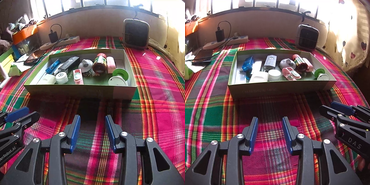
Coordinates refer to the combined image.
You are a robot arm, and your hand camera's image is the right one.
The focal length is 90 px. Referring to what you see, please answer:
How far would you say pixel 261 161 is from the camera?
0.090 m

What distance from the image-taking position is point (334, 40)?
0.465 m

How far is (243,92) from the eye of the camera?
0.461 ft

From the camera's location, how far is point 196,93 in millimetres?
139

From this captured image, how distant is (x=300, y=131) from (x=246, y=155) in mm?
94

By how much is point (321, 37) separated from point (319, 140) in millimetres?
690

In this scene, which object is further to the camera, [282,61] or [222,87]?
[282,61]

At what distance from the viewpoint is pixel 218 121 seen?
4.50 inches

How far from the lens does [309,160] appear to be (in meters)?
0.047

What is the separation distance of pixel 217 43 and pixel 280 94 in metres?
0.429

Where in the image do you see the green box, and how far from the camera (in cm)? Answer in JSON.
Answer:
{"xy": [281, 86], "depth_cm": 15.4}

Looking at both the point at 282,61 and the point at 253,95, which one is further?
the point at 282,61

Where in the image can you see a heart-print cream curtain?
[352,47]

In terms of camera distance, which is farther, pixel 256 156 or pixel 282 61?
pixel 282 61

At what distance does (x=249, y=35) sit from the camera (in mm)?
453

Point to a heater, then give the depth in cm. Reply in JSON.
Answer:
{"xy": [307, 36], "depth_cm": 35.0}

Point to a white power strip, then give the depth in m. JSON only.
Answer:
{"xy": [237, 41], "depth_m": 0.354}

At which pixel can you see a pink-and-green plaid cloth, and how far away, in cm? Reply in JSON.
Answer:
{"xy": [198, 113], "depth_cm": 11.1}

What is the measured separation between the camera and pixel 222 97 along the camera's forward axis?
0.480 feet

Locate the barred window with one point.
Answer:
(255,5)

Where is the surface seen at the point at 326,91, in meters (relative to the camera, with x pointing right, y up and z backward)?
(0.130, 0.004, -0.205)

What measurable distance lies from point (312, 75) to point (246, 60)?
0.188 m

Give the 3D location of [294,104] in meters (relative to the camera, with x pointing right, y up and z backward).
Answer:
(0.032, -0.023, -0.162)
